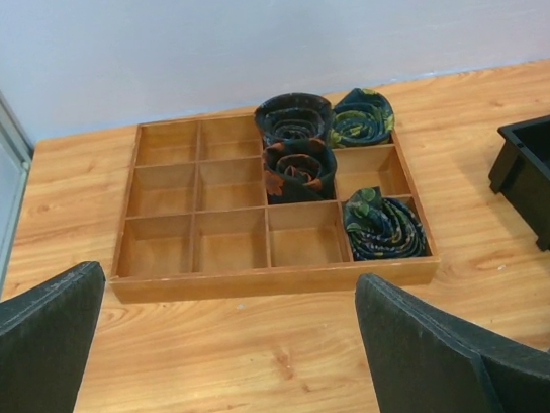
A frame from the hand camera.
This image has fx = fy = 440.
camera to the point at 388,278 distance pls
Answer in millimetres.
Approximately 477 millimetres
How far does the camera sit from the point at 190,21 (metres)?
Approximately 0.589 metres
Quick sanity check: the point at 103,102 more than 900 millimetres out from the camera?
No
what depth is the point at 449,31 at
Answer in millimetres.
Approximately 682 millimetres
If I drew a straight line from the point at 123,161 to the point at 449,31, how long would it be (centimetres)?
Approximately 52.1 centimetres
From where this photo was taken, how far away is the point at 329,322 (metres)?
Approximately 0.468 metres
